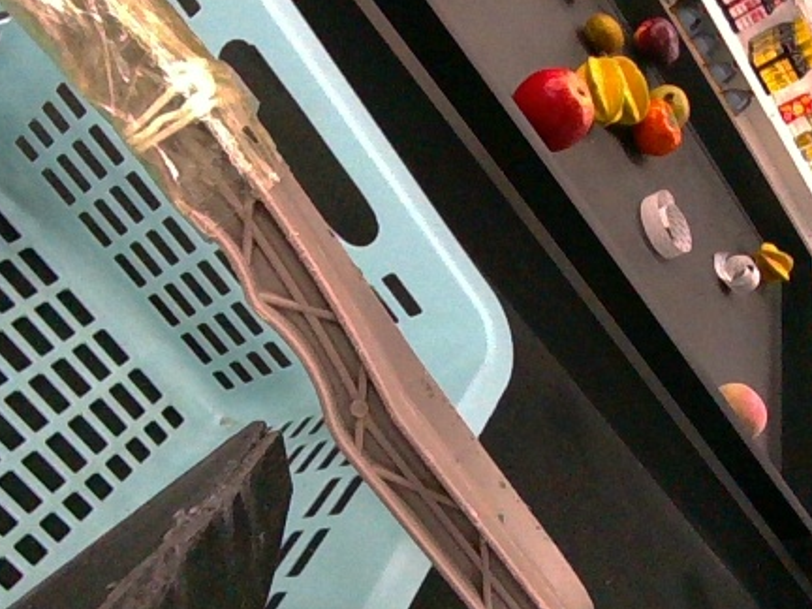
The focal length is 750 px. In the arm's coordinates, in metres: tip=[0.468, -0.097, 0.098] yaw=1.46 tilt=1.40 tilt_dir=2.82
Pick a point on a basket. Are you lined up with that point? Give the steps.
Basket: pixel (91, 350)
Where the gripper would land if it went straight down: (389, 521)
Gap right in the picture: about 0.024 m (measured parallel to the ground, though from here the point appears left of the landing spot)
Gap up in the picture: about 0.200 m
Picture right, in the arm's axes = (cos(yaw), sin(yaw)) = (cos(1.46), sin(1.46)) = (0.111, 0.994)
Picture up, in the arm's axes = (-sin(yaw), cos(yaw)) = (-0.994, 0.111)
Move = gap right * picture right + gap up * picture up = 0.024 * (0.111, 0.994) + 0.200 * (-0.994, 0.111) = (-0.196, 0.046) m
New position = tip + move = (0.468, -0.097) + (-0.196, 0.046) = (0.272, -0.051) m
Distance to move = sqrt((-0.196)^2 + 0.046^2) = 0.201 m
Lined up (within 0.02 m)? 0.201 >= 0.02, so no
